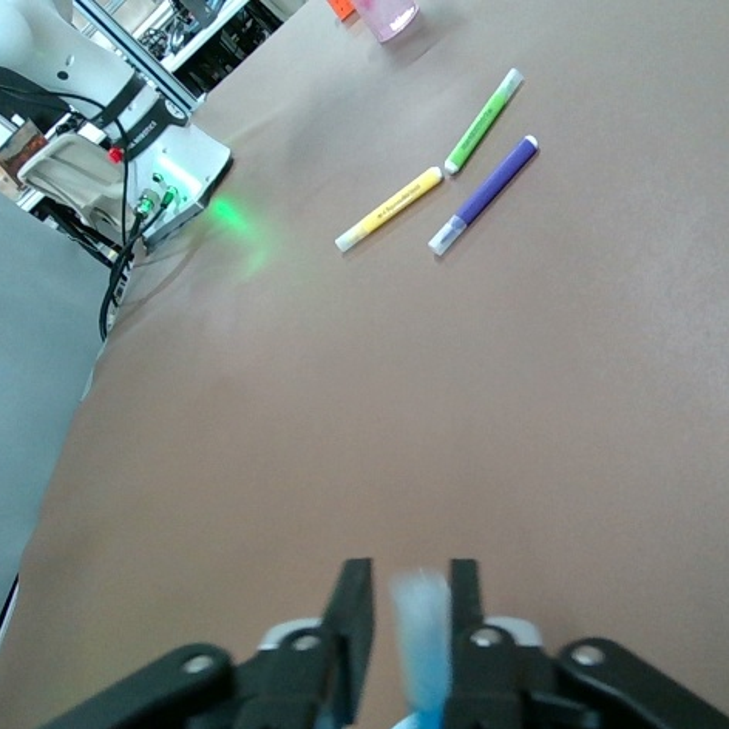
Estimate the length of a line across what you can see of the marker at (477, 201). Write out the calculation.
True span: about 13.3 cm
Endpoints: (433, 251), (535, 139)
Apparent span = sqrt((535 - 433)^2 + (251 - 139)^2) = 151 px
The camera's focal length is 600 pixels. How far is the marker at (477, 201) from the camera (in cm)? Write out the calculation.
Distance = focal length * true span / apparent span = 600 * 13.3 / 151 = 52.8 cm
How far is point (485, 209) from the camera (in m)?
0.525
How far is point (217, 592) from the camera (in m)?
0.451
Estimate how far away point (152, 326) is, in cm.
85.3
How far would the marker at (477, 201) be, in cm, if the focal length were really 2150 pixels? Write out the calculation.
Distance = focal length * true span / apparent span = 2150 * 13.3 / 151 = 189.4 cm
